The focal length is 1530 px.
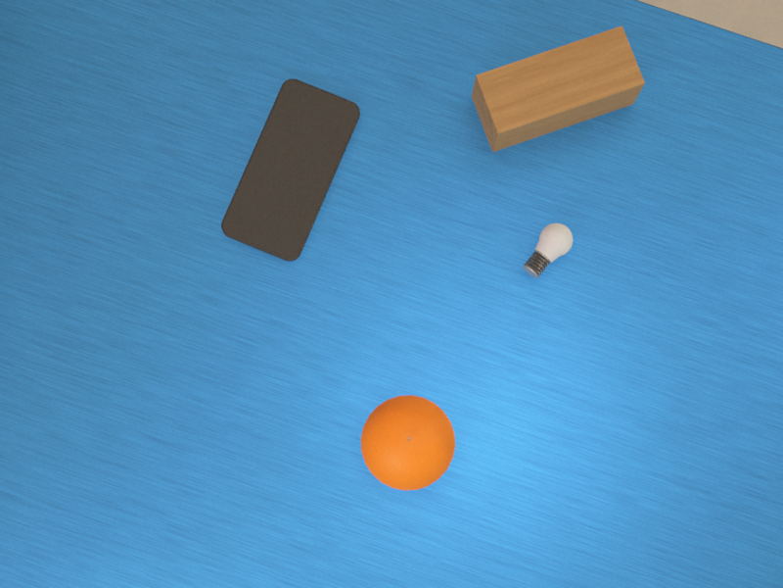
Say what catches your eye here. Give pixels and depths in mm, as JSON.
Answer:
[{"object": "block", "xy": [557, 88], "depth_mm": 1237}]

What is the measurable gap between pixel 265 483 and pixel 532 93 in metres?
0.38

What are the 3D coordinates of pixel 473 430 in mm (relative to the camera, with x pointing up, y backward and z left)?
(-111, -1245, -66)

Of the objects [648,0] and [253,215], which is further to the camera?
[648,0]

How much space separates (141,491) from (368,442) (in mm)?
194

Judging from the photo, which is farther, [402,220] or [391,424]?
[402,220]

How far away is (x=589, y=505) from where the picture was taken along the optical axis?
1.24 m

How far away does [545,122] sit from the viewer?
1.25 meters

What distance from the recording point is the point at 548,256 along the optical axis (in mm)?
1249

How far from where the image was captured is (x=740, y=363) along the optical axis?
1258 millimetres

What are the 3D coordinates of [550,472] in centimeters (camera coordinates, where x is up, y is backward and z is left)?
(-14.5, -124.0, -12.9)

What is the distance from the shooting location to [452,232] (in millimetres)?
1274

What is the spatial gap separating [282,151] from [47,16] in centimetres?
23.5

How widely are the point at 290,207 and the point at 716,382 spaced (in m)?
0.38

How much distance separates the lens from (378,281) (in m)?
1.27

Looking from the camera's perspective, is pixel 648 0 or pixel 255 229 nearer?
pixel 255 229

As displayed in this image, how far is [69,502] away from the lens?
4.041 feet

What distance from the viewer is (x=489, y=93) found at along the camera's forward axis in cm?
123.5
